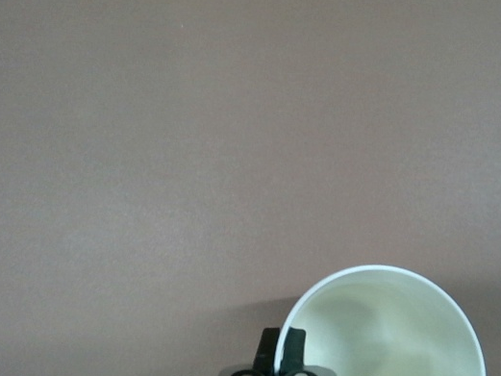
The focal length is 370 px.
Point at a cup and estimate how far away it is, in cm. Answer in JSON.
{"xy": [381, 324], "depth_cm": 19.5}
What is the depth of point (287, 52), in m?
0.230
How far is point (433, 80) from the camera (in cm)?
23.0
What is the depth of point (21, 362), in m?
0.206
